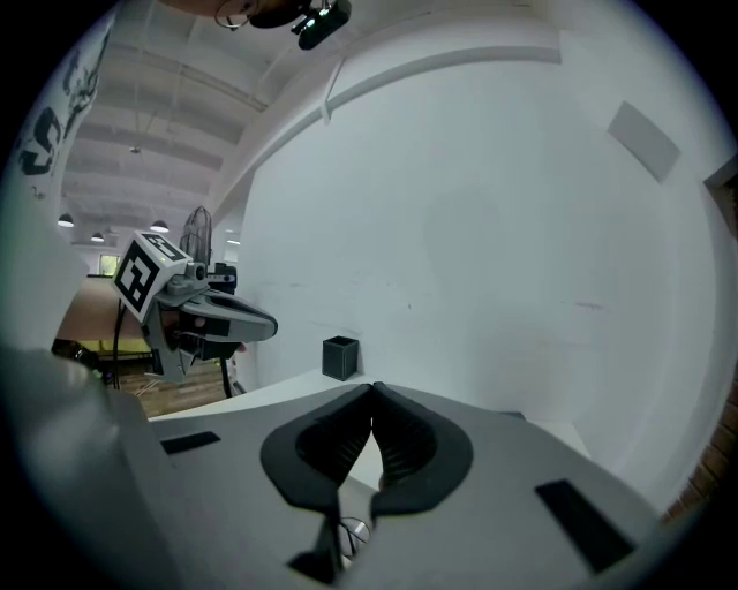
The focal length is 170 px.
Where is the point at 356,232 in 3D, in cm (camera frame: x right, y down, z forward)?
(-5.1, -23.1, 63.6)

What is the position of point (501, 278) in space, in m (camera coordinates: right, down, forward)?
(0.338, -0.038, 0.388)

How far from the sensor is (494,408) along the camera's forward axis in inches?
14.50

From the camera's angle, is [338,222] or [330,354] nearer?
[330,354]

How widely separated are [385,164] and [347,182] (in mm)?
185

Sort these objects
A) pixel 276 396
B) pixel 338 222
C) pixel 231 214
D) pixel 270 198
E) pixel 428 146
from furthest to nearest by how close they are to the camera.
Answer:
pixel 231 214 → pixel 270 198 → pixel 338 222 → pixel 428 146 → pixel 276 396

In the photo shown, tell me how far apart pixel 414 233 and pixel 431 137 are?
15.01 inches

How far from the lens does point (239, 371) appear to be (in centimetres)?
134.3

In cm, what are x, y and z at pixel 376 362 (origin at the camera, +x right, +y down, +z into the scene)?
(2.1, 23.9, 57.3)

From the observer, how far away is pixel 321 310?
2.371 feet

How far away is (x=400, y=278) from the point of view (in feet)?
1.768

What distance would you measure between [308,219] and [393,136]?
54.1 cm

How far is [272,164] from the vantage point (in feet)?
3.757

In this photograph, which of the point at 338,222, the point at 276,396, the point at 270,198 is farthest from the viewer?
the point at 270,198

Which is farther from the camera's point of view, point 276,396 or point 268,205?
point 268,205

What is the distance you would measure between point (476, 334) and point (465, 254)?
0.724 feet

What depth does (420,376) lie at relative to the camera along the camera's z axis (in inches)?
19.28

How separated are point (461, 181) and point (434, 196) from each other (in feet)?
0.319

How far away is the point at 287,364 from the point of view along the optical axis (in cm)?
86.1

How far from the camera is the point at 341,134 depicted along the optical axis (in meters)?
0.720

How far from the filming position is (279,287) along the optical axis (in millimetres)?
914

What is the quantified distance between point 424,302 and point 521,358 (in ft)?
1.008

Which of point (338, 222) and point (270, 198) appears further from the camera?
point (270, 198)
